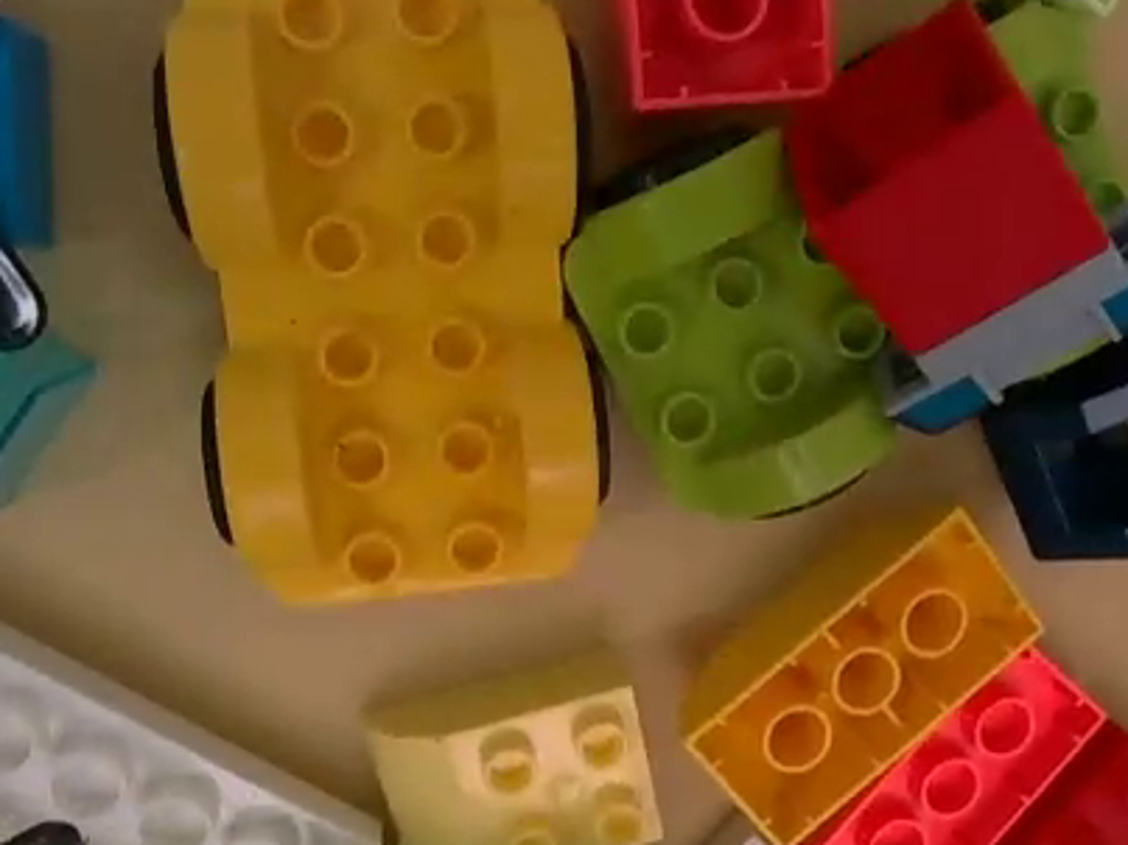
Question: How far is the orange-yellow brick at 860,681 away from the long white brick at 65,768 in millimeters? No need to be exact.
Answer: Approximately 140 mm.

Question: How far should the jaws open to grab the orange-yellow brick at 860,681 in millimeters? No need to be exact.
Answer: Approximately 38 mm.

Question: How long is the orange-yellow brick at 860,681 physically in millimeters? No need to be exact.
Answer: Approximately 66 mm.

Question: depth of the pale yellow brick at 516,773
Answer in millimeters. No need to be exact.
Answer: Approximately 194 mm.

